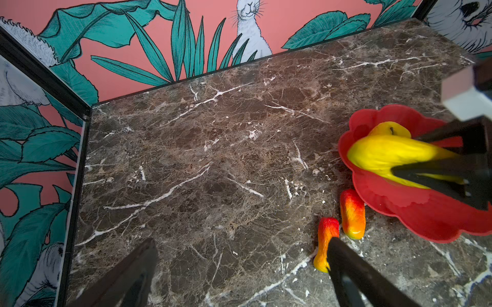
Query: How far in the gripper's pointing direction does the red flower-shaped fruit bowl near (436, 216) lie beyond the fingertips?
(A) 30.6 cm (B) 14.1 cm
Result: B
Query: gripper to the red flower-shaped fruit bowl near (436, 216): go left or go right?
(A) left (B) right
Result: B
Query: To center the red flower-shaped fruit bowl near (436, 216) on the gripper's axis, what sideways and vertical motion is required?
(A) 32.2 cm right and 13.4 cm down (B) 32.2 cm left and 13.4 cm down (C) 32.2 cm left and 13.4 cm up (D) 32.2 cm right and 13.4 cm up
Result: A
